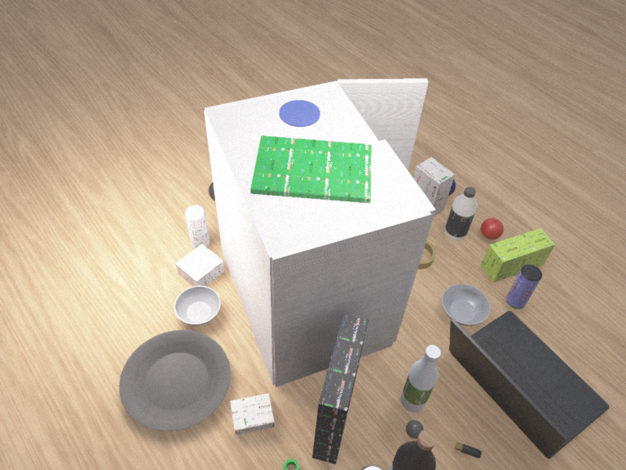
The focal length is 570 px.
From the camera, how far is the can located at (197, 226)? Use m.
1.51
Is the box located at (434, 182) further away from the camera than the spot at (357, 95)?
Yes
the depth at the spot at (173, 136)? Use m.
1.90
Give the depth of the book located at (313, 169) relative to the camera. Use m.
1.10
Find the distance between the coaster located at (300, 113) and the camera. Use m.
1.22
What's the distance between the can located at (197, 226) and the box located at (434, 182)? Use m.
0.67
